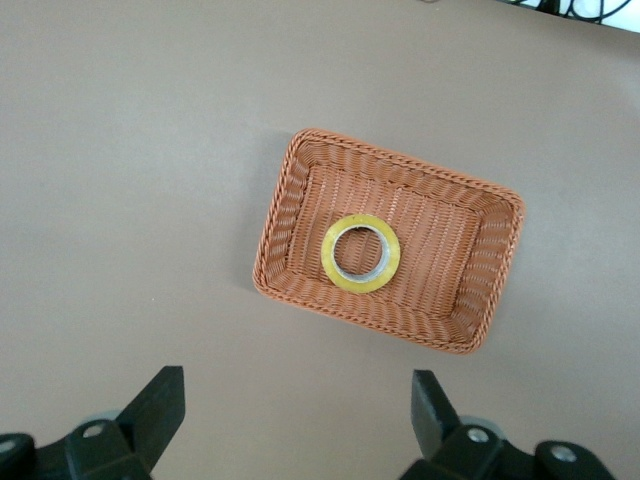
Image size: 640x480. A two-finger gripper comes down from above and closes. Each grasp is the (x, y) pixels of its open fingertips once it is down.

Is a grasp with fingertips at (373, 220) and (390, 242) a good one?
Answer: No

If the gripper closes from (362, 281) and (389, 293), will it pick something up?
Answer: No

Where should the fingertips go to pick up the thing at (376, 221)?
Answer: [[371, 240], [392, 221]]

